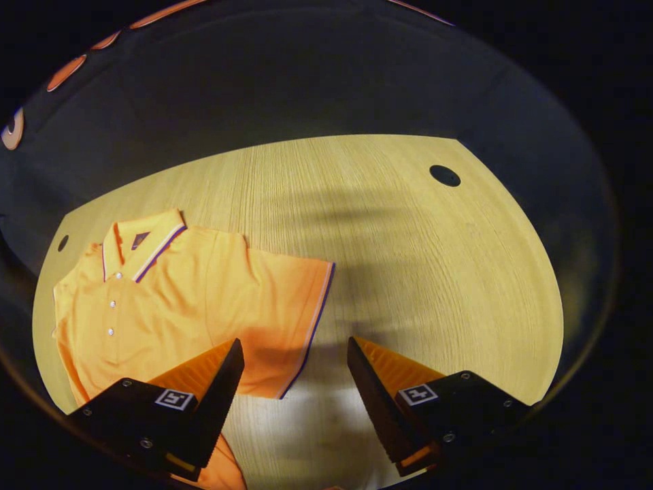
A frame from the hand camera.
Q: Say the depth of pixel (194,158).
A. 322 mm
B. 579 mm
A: A
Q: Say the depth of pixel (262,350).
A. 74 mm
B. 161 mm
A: B
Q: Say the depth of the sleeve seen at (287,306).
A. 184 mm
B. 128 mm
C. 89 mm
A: A
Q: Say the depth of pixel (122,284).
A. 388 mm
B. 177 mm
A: B
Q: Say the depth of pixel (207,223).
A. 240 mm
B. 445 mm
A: A
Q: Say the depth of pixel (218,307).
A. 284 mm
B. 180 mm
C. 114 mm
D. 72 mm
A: B
